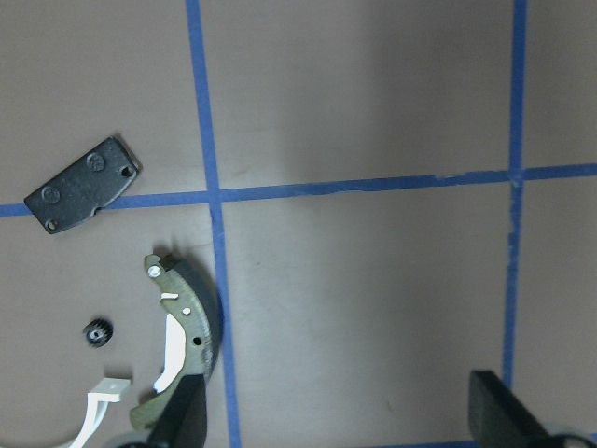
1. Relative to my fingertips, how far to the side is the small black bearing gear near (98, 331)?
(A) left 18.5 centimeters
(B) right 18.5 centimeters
(A)
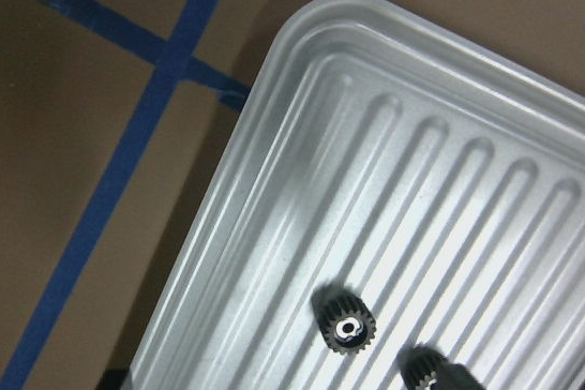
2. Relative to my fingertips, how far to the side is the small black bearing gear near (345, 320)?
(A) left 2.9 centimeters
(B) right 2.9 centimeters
(B)
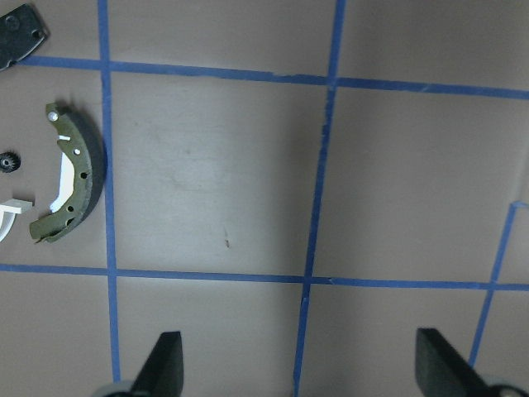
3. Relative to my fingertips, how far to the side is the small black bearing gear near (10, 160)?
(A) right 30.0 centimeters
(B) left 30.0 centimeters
(B)
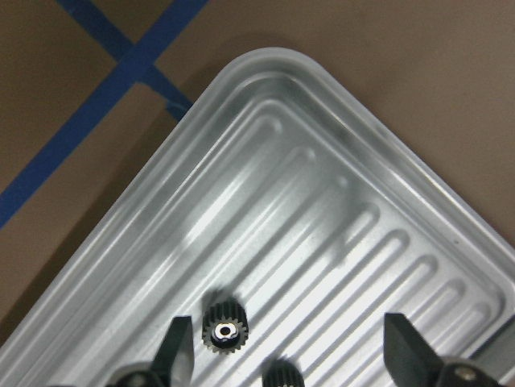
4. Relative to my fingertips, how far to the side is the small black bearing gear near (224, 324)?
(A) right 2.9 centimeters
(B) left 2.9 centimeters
(B)
